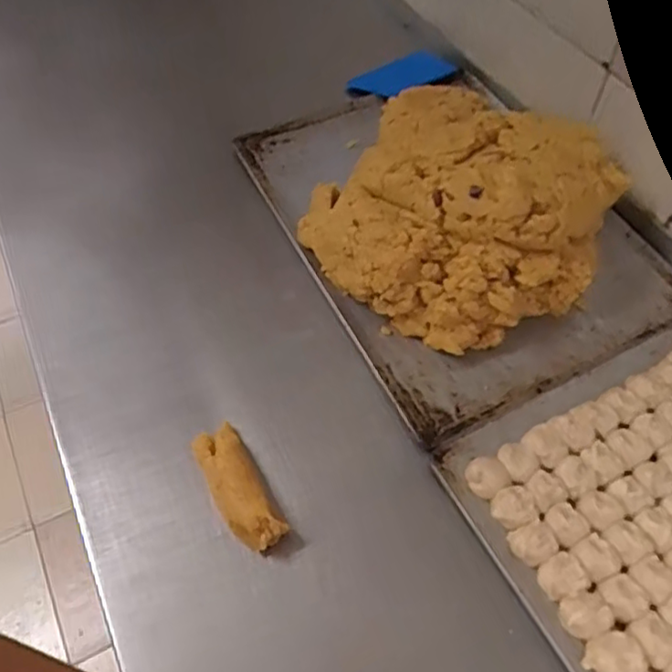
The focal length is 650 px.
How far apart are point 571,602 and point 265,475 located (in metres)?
0.25

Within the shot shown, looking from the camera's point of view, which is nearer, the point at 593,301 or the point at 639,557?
the point at 639,557

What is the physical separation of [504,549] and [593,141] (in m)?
0.42

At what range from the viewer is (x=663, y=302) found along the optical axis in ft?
2.13

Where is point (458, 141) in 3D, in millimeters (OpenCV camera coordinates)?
(121, -193, 638)

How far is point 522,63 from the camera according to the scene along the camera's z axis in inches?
32.84

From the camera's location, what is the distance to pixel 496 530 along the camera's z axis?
0.50 meters

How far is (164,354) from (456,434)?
0.908 feet

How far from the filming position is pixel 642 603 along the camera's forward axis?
0.45 metres

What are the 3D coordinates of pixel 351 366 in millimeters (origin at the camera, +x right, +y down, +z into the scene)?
(15, 28, 593)

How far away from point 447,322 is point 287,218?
28.5 centimetres

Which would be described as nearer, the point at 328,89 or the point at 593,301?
the point at 593,301

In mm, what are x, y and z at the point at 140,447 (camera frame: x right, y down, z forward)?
(-169, 96, 556)

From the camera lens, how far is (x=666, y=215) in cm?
67.2

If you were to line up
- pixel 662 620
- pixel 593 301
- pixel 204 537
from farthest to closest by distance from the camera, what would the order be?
pixel 593 301 > pixel 204 537 > pixel 662 620

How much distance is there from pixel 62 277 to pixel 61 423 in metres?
0.22

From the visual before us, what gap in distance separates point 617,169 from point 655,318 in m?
0.16

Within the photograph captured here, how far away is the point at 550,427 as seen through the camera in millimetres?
537

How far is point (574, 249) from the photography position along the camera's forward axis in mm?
603

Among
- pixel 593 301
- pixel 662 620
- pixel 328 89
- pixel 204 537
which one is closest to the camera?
pixel 662 620

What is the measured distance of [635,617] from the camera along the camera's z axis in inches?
17.66

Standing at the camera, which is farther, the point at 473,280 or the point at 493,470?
the point at 473,280
